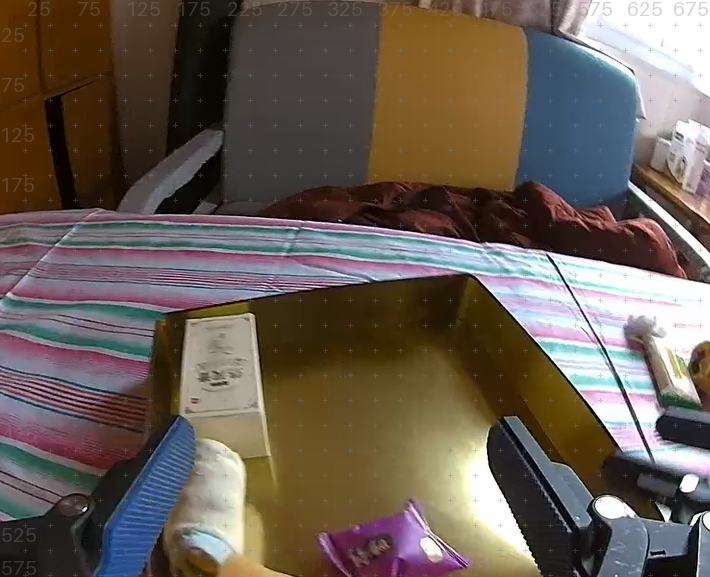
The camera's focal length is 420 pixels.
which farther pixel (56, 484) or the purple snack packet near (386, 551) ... Pixel (56, 484)
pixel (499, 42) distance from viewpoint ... 88.8 cm
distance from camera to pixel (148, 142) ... 128.5 cm
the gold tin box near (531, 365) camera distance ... 30.1 cm
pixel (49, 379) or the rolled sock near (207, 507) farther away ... Pixel (49, 379)
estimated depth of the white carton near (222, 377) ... 25.3 cm
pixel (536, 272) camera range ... 50.1 cm
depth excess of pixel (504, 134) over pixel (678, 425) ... 80.0 cm
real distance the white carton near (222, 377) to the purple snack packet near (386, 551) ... 14.7 cm
